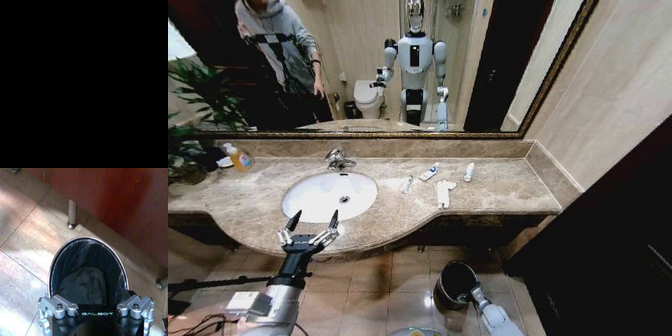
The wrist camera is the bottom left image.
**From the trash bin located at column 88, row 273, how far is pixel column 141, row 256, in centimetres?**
It comes to 43.0 centimetres.

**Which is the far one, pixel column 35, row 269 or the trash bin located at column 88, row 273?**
Looks like pixel column 35, row 269.

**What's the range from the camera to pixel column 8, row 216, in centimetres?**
It's about 65.6 centimetres away.

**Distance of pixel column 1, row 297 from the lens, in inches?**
It's about 20.0 inches away.

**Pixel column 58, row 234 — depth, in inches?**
26.4 inches from the camera.

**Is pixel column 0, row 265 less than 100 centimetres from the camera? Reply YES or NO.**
YES

